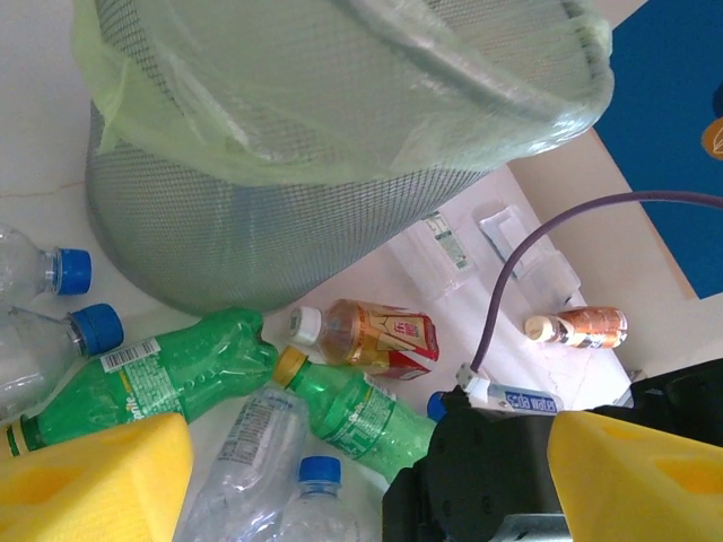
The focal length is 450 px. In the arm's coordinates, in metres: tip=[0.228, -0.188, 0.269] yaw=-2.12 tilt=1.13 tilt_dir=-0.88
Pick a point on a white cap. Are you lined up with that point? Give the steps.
White cap: pixel (305, 325)
Going straight down, the gripper lands at: (137, 513)
Error right in the image: about 0.083 m
Error up in the image: about 0.132 m
Image right, in the arm's axes = (cos(yaw), sin(yaw)) = (cos(-2.12), sin(-2.12)) = (-0.522, -0.853)
Image up, in the arm's axes = (-sin(yaw), cos(yaw)) = (0.853, -0.522)
Move = error right * image right + error up * image up = 0.083 * (-0.522, -0.853) + 0.132 * (0.853, -0.522) = (0.069, -0.140) m
New position = tip + move = (0.228, -0.188) + (0.069, -0.140) = (0.297, -0.328) m
Distance to move = sqrt(0.069^2 + (-0.140)^2) = 0.156 m
Lined up (within 0.02 m)? 0.156 >= 0.02, so no
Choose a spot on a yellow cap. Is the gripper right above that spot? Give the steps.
Yellow cap: pixel (289, 366)
Going straight down, the gripper lands at: (137, 513)
Error right in the image: about 0.074 m
Error up in the image: about 0.097 m
Image right, in the arm's axes = (cos(yaw), sin(yaw)) = (cos(-2.12), sin(-2.12)) = (-0.522, -0.853)
Image up, in the arm's axes = (-sin(yaw), cos(yaw)) = (0.853, -0.522)
Move = error right * image right + error up * image up = 0.074 * (-0.522, -0.853) + 0.097 * (0.853, -0.522) = (0.044, -0.114) m
New position = tip + move = (0.228, -0.188) + (0.044, -0.114) = (0.272, -0.302) m
Distance to move = sqrt(0.044^2 + (-0.114)^2) = 0.122 m
Lined up (within 0.02 m)? 0.122 >= 0.02, so no
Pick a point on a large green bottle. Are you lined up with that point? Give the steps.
Large green bottle: pixel (168, 378)
Going straight down, the gripper lands at: (137, 513)
Error right in the image: about -0.011 m, after correcting for the viewing angle (in raw pixels, the point is right of the landing spot)
Error up in the image: about 0.065 m
Image right, in the arm's axes = (cos(yaw), sin(yaw)) = (cos(-2.12), sin(-2.12)) = (-0.522, -0.853)
Image up, in the arm's axes = (-sin(yaw), cos(yaw)) = (0.853, -0.522)
Move = error right * image right + error up * image up = -0.011 * (-0.522, -0.853) + 0.065 * (0.853, -0.522) = (0.061, -0.025) m
New position = tip + move = (0.228, -0.188) + (0.061, -0.025) = (0.289, -0.213) m
Distance to move = sqrt(0.061^2 + (-0.025)^2) = 0.066 m
Lined up (within 0.02 m)? 0.066 >= 0.02, so no
